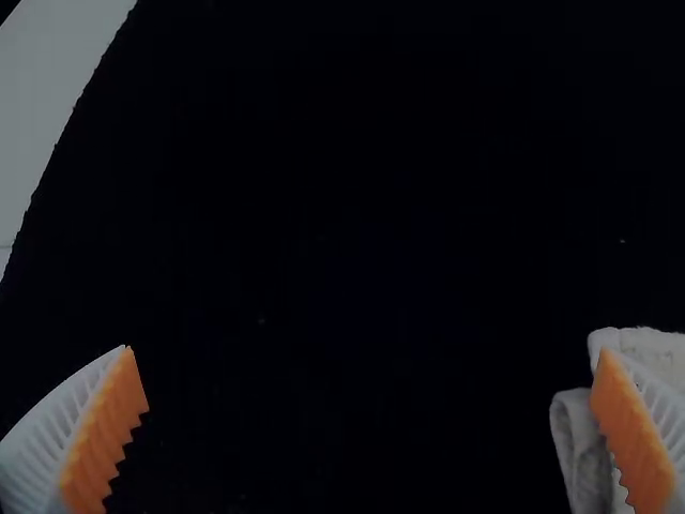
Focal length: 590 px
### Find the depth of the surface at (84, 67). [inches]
14.5 in or so.

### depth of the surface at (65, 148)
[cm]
It's 31.4 cm away.

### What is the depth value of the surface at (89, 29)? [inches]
Somewhere near 16.0 in.

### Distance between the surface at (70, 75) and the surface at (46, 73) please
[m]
approx 0.034 m

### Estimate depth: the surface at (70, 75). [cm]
36.5 cm from the camera.

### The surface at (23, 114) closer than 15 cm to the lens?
No.

